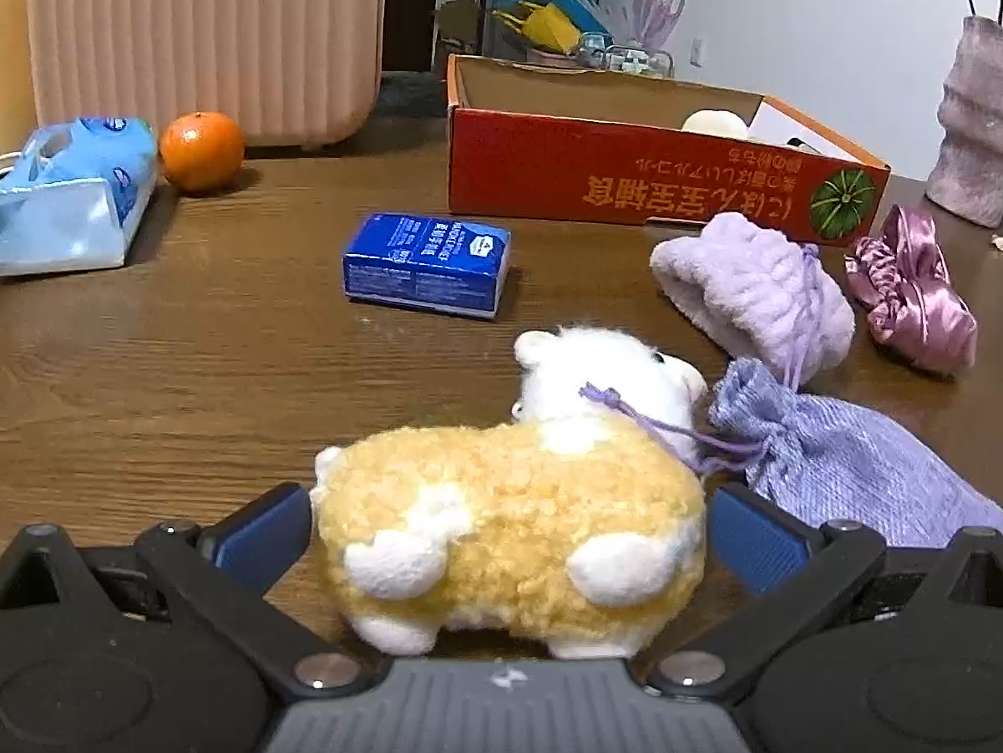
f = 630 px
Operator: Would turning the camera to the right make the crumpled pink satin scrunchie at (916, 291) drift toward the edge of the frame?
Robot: no
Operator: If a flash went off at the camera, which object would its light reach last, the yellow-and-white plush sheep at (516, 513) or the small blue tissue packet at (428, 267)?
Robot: the small blue tissue packet
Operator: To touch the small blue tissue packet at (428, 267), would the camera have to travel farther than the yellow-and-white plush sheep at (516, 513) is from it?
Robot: yes
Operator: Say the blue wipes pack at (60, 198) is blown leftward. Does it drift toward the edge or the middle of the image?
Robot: the edge
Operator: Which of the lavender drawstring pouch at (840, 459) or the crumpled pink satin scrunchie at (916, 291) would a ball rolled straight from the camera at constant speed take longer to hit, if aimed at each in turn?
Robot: the crumpled pink satin scrunchie
